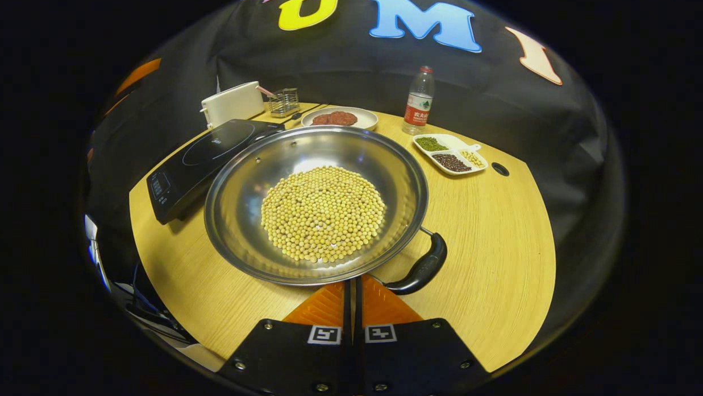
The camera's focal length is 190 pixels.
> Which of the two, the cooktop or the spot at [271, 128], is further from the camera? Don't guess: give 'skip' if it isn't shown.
the spot at [271, 128]
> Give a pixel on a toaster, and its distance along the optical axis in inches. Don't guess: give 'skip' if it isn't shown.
[233, 103], 17.4 in
